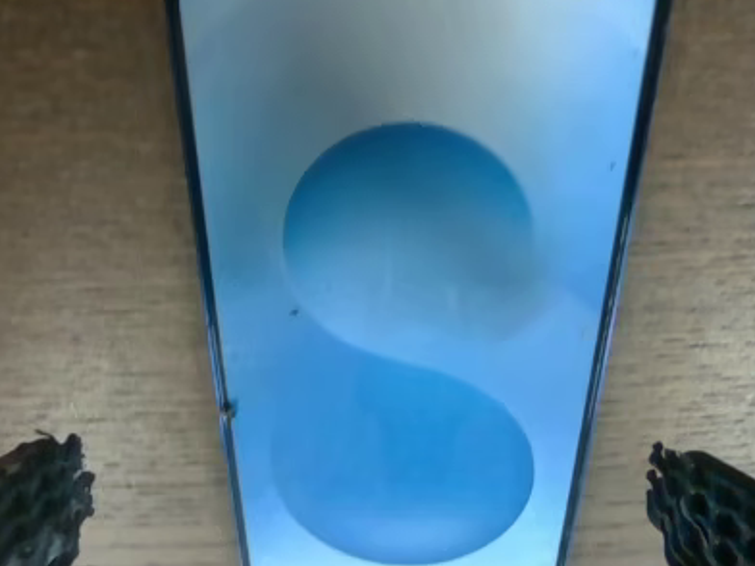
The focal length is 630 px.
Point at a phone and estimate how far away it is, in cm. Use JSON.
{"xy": [416, 72], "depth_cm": 10.0}
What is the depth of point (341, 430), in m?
0.13
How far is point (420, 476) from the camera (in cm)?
13.3
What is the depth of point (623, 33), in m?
0.10
